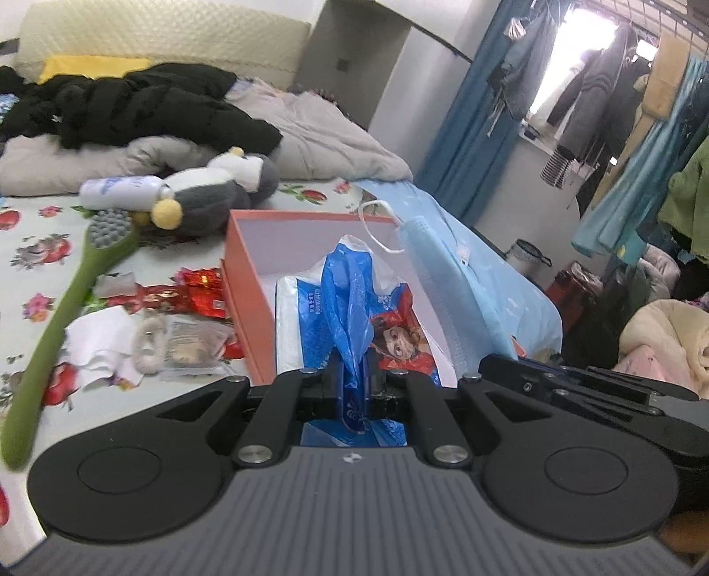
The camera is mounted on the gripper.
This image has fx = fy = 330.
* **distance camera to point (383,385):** 10.7 cm.
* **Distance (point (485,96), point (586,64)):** 107.7 cm.
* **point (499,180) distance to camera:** 236.5 cm.
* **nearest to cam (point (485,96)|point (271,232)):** Point (271,232).
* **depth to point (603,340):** 131.1 cm.
